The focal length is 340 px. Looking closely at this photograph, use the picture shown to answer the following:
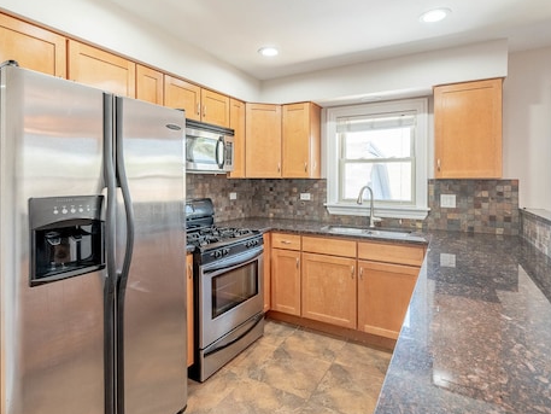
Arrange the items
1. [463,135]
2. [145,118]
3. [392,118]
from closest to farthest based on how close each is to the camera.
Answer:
[145,118], [463,135], [392,118]

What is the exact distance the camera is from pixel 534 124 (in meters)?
2.79

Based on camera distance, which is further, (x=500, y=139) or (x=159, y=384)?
(x=500, y=139)

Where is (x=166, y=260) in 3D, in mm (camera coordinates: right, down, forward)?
(-582, 283, 1803)

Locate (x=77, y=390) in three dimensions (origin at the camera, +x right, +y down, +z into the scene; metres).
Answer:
(-0.82, 0.76, 1.40)

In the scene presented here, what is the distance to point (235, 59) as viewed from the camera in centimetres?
304

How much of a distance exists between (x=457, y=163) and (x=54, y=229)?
2.77m

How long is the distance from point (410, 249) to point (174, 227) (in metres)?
1.82

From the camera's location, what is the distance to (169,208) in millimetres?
1806

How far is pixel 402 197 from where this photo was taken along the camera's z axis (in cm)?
329

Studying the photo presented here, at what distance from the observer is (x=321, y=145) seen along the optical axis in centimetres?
361

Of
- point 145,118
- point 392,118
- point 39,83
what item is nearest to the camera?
point 39,83

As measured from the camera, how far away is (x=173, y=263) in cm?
184

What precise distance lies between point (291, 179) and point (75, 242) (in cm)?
261

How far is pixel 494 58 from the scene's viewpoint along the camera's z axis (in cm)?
255

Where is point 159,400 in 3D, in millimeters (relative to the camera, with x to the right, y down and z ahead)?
(-611, 1017, 1788)

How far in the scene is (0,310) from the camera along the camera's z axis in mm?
1198

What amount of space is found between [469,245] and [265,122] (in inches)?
84.8

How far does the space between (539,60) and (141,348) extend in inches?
141

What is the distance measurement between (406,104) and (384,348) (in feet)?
7.26

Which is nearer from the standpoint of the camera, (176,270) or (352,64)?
(176,270)

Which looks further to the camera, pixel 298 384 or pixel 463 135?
pixel 463 135

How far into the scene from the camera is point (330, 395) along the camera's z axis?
216cm
